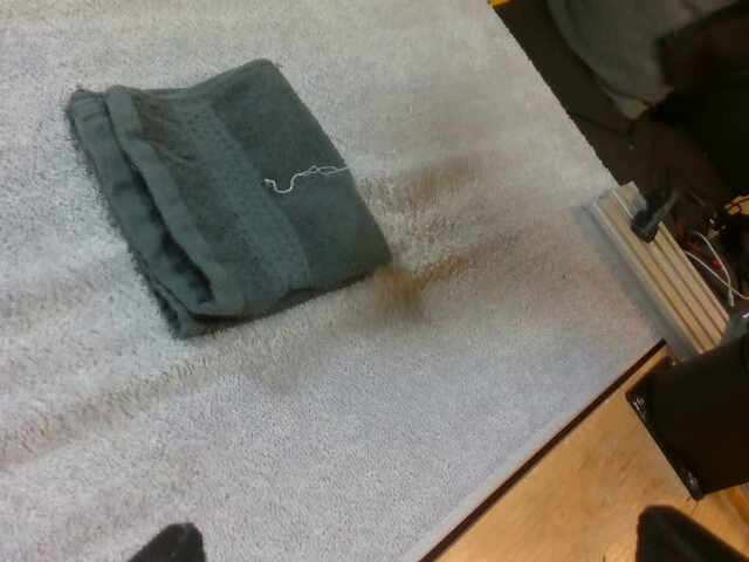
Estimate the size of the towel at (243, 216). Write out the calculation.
Real size ≈ 13.9 cm
Edge pixels: (183, 89), (286, 307)
Apparent size = √((286 − 183)² + (307 − 89)²) = 241 px
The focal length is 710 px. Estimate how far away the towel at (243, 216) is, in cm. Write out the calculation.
Depth = focal length × real size ÷ apparent size = 710 × 13.9 ÷ 241 = 41.0 cm
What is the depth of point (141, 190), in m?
0.356
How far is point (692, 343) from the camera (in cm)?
54.1
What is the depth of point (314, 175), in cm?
42.3
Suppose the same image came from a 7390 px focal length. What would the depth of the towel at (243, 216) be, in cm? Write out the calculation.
Depth = focal length × real size ÷ apparent size = 7390 × 13.9 ÷ 241 = 426.2 cm
